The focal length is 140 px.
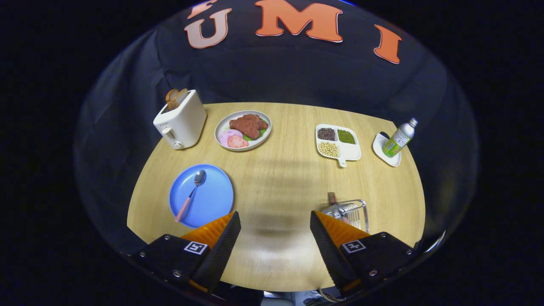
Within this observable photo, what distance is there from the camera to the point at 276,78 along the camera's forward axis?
54.0 cm

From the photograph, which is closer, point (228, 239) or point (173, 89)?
point (228, 239)

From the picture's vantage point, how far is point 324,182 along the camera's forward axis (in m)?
0.352

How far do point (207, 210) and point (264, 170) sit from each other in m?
0.199

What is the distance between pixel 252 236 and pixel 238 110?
54.2 cm

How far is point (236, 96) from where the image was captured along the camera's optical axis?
65.7 centimetres

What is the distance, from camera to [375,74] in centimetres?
38.9

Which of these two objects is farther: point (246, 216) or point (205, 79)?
point (205, 79)

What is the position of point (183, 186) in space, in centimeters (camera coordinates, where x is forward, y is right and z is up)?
(33.6, -26.7, -9.2)

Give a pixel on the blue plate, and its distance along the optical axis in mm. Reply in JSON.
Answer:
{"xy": [214, 197], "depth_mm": 324}

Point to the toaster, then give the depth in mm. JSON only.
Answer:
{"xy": [180, 121], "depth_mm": 332}

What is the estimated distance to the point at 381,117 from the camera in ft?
1.983

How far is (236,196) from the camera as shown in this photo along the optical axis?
333 millimetres

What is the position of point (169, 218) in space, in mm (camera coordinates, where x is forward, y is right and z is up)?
(276, -305, -198)

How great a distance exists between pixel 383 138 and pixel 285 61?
0.550m

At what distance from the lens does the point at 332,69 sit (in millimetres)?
442

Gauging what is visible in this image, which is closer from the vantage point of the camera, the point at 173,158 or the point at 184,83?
the point at 173,158

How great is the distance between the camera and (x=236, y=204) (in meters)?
0.320

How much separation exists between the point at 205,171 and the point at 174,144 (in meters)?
0.171
